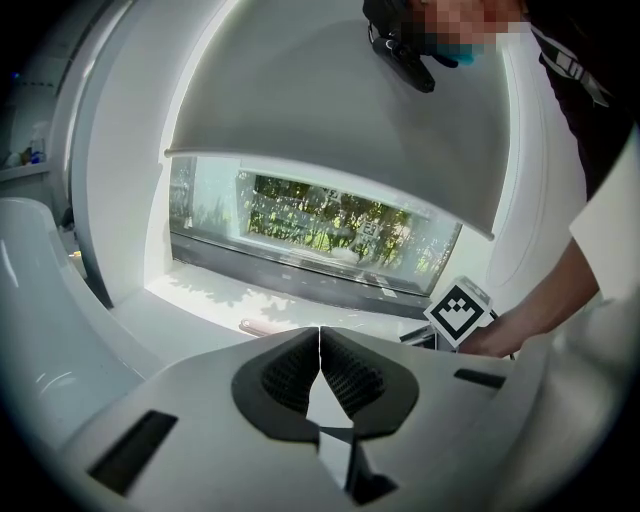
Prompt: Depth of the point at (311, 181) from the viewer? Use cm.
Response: Maybe 51.4 cm.

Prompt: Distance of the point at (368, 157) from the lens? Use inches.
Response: The camera is 8.4 in from the point at (368, 157).

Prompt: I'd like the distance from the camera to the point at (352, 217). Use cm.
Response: Approximately 54.8 cm.

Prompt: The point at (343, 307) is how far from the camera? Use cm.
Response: The camera is 40.7 cm from the point at (343, 307).

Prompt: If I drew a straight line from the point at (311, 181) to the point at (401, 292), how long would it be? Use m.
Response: Around 0.497 m.

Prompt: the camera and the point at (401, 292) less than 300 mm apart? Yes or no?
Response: No.

